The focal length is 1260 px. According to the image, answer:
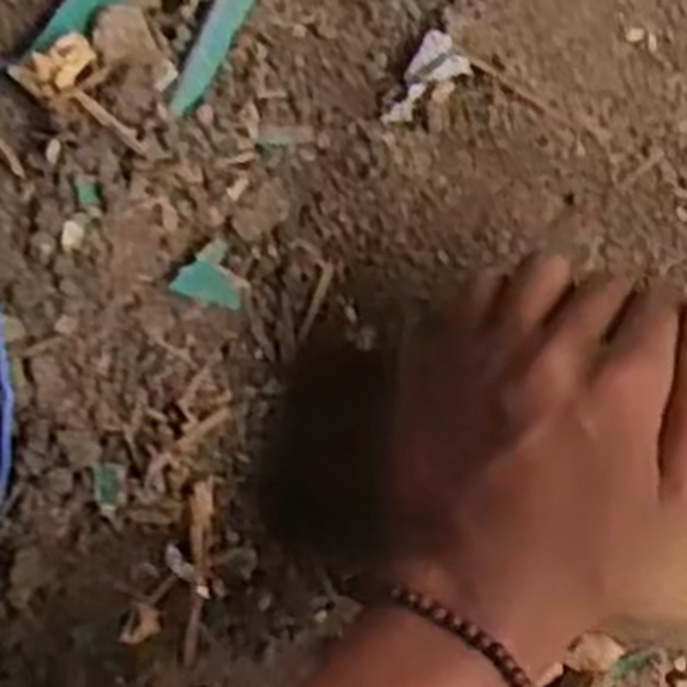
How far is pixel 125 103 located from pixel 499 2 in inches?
5.34

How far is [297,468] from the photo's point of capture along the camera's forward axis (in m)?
0.453

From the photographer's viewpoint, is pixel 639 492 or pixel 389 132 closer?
pixel 639 492

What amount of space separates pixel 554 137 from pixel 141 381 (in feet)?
0.550

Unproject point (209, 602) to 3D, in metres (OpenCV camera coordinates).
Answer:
(-0.047, 0.091, 0.442)

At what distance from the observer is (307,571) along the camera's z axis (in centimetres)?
44.7

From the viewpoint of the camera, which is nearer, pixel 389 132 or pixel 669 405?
pixel 669 405

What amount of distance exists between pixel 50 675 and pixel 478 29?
0.898 ft

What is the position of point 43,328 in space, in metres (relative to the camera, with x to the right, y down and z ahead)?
(-0.102, -0.004, 0.449)

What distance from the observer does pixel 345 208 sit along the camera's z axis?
0.462 meters

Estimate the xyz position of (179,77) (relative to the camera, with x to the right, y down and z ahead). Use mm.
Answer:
(-57, -93, 468)

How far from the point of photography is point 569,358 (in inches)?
13.86

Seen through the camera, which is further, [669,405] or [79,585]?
[79,585]

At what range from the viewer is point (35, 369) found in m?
0.447

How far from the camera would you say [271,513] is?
1.474 ft

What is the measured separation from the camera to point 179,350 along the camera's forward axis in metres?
0.452

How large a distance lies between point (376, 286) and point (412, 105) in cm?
6.5

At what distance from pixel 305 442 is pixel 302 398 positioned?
0.63 inches

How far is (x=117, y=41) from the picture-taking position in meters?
0.469

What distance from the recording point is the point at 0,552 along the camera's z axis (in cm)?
45.6

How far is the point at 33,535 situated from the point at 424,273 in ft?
0.543
